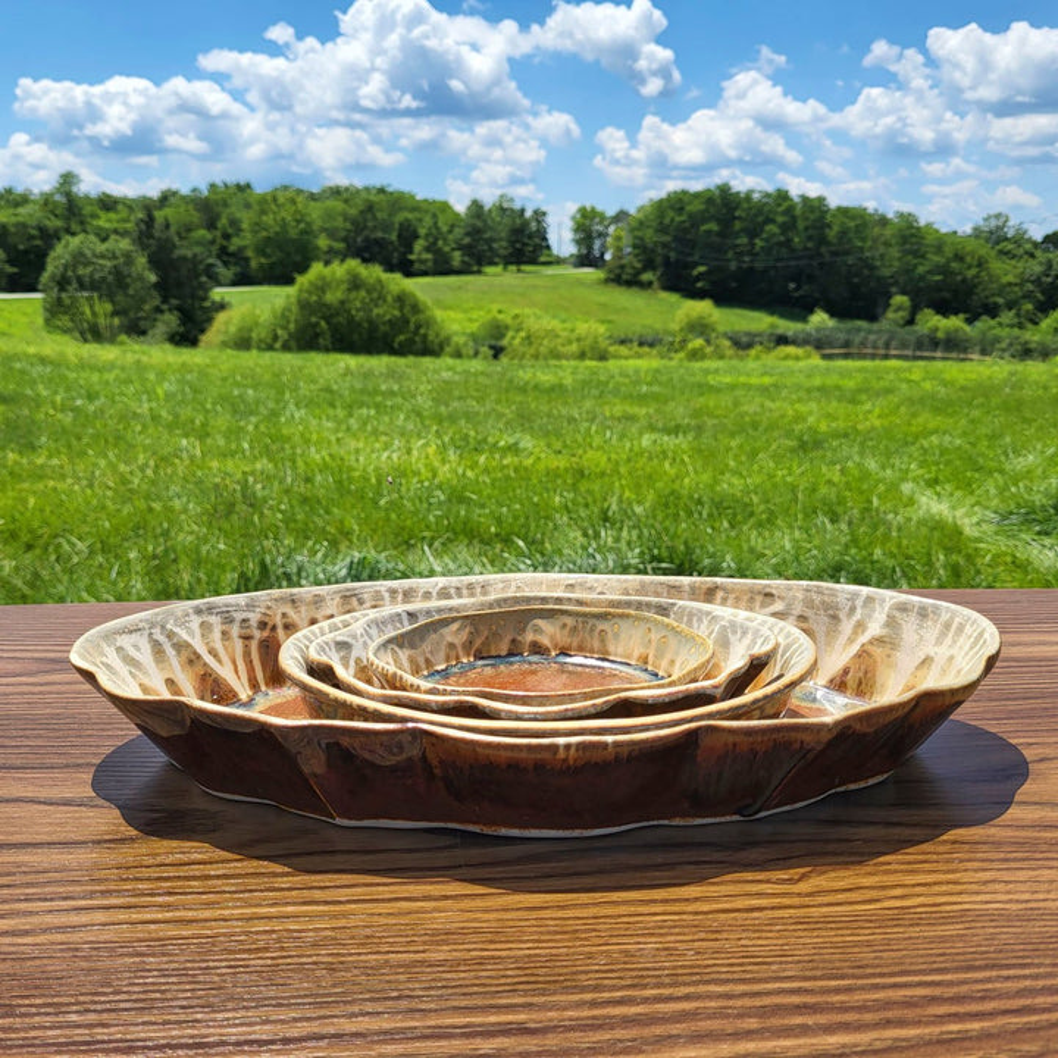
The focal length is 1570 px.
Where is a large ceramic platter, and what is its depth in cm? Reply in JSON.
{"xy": [534, 779], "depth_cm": 59.2}
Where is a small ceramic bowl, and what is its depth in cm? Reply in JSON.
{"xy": [720, 688], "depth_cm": 65.0}
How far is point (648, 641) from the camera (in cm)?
76.5
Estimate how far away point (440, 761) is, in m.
0.592
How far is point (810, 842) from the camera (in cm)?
62.3
